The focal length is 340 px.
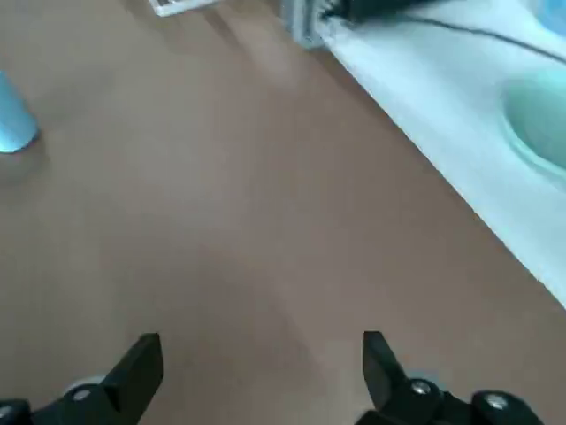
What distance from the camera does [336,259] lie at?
0.361 meters

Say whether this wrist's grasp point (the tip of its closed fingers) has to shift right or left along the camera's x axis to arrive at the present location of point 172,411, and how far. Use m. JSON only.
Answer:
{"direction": "left", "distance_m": 0.089}

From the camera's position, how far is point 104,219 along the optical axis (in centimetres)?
37.7

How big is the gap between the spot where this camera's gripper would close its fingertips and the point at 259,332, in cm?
18.2

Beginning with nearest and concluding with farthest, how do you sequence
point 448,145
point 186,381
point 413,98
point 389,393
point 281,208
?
1. point 389,393
2. point 186,381
3. point 281,208
4. point 448,145
5. point 413,98

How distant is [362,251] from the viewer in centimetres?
36.5

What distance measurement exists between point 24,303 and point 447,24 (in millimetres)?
682

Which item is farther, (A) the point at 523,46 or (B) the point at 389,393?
(A) the point at 523,46

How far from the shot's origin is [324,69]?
1.593 feet

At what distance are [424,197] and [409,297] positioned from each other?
0.404ft

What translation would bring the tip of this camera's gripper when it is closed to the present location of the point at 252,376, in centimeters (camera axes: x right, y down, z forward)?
(-2.0, 9.4, 15.5)

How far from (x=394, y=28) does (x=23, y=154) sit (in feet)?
1.815

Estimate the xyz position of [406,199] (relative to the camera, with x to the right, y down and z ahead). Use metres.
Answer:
(0.141, -0.017, 0.396)

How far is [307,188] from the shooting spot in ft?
1.311

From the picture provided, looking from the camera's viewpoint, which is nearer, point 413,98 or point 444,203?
point 444,203

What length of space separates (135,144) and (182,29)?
21.8 cm

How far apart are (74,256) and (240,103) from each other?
10.58 inches

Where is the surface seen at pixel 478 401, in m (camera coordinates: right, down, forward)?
(0.052, 0.050, 0.091)

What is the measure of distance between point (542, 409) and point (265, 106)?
16.97 inches

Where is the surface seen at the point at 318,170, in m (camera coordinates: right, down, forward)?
(0.041, -0.052, 0.411)

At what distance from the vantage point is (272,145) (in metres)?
0.425

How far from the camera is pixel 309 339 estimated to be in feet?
1.067

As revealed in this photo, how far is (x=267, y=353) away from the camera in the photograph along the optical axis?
319 millimetres

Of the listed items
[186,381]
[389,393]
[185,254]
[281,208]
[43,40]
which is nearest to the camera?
[389,393]

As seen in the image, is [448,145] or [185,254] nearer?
[185,254]

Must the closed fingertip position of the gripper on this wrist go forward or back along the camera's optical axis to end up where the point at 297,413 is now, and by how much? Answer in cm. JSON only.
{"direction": "forward", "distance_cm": 14.2}

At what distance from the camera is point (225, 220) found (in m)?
0.379
